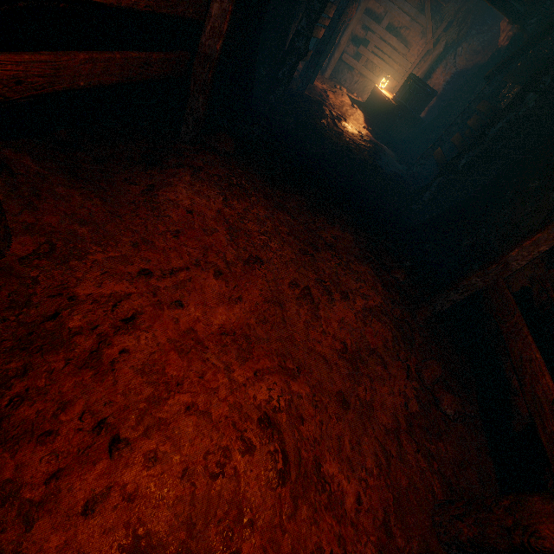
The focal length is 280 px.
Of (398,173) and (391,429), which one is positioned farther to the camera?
(398,173)

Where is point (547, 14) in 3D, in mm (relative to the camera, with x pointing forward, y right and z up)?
(5906, 5768, 5602)

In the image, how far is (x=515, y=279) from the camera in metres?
3.84

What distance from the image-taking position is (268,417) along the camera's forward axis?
6.78 ft

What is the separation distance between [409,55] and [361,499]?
49.8 feet

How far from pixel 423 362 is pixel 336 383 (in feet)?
4.41

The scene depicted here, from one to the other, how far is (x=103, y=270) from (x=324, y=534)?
8.04 ft

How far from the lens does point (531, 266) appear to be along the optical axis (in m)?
3.73

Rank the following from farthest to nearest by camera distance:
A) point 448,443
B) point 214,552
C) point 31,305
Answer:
point 448,443
point 31,305
point 214,552

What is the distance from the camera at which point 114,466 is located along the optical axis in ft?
4.85

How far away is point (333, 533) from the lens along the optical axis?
5.97ft

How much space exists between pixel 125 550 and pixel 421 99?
12472 mm

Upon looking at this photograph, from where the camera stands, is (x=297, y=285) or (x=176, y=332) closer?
(x=176, y=332)

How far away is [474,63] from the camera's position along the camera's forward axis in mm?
10906

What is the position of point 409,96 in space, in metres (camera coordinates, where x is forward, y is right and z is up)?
(9.71, 4.63, 6.33)

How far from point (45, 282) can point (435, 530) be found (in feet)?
11.6

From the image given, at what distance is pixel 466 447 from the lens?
2883mm

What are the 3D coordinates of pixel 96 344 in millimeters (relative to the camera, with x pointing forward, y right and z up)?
(1850, -1205, -448)

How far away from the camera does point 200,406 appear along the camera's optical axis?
186cm

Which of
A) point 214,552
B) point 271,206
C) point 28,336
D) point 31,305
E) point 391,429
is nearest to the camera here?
point 214,552

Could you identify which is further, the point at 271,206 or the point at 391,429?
the point at 271,206

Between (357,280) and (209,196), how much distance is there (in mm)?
2140

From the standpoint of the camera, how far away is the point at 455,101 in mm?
9859
